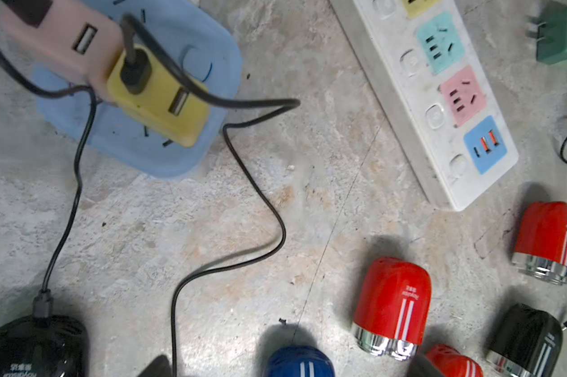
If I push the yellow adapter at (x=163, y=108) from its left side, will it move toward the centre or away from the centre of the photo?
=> toward the centre
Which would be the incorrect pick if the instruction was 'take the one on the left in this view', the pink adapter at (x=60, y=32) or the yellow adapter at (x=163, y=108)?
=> the yellow adapter
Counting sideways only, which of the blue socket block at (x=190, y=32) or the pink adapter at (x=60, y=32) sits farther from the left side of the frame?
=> the blue socket block
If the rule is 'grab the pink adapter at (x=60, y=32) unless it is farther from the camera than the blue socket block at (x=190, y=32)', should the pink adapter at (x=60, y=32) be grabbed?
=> yes
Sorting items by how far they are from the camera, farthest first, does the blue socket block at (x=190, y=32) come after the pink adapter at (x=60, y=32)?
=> no
